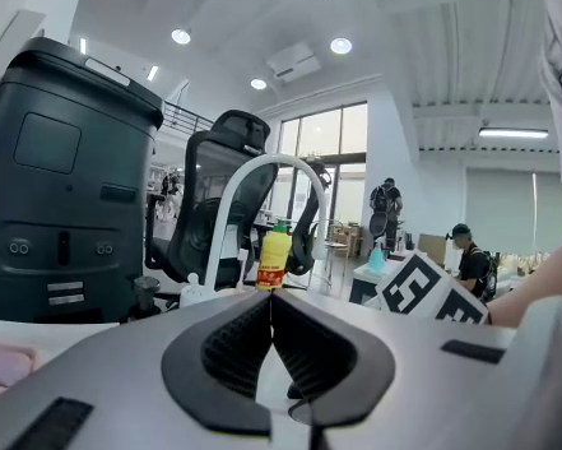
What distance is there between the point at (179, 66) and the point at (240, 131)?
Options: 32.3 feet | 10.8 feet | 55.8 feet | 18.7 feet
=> 18.7 feet
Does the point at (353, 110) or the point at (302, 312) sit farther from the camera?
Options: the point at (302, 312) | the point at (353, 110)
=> the point at (353, 110)
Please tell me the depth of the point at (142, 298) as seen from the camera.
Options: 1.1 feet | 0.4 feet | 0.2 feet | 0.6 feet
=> 0.6 feet
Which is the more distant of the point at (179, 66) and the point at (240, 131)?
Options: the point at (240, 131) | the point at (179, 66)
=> the point at (179, 66)
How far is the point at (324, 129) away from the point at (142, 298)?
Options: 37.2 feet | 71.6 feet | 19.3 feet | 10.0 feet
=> 19.3 feet
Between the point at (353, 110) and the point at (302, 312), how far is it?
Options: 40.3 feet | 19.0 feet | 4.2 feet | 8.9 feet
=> 19.0 feet
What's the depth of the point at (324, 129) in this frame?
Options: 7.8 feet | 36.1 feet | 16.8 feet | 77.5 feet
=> 16.8 feet
